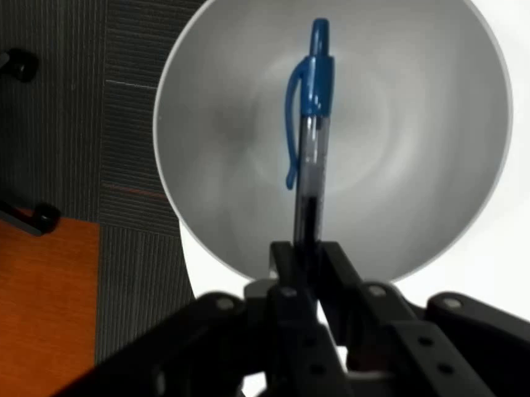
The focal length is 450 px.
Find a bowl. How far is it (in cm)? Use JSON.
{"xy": [415, 129], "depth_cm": 26.4}
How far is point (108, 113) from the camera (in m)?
1.030
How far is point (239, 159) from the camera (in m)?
0.284
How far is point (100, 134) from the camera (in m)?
1.051
